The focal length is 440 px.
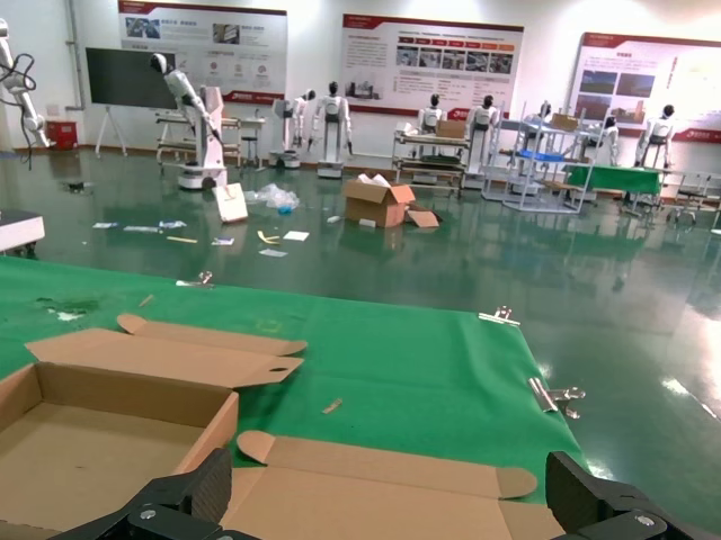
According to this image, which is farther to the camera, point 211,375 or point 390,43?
point 390,43

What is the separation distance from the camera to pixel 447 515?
1.332 ft

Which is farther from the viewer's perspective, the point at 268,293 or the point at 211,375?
the point at 268,293

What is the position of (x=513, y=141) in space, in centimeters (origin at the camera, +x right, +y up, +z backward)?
(198.8, 174.8, -582.1)

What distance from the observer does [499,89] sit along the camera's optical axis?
5.820 metres

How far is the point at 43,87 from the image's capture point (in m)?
6.242

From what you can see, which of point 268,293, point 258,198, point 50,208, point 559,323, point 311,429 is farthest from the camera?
point 258,198

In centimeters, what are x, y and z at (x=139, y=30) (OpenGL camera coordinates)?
(-309.5, 335.4, -603.6)

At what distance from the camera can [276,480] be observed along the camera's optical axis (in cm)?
43.0

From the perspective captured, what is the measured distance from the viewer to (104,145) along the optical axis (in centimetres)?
682.1

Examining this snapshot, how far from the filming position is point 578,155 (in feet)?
17.959

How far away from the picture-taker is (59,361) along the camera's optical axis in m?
0.506

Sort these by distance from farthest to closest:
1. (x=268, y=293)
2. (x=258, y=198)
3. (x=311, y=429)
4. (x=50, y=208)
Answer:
(x=258, y=198), (x=50, y=208), (x=268, y=293), (x=311, y=429)

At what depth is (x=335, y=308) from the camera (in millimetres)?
841

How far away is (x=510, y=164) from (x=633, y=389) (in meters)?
4.045

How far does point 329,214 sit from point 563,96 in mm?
3572

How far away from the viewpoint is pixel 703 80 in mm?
5422

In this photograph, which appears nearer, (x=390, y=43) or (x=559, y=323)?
(x=559, y=323)

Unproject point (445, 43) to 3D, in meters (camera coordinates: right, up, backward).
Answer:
(1.080, 3.007, -5.730)

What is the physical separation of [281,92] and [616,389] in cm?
558.8

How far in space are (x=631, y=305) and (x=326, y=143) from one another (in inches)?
169.83

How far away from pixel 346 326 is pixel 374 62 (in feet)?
19.371

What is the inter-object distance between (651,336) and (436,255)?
1.687 metres
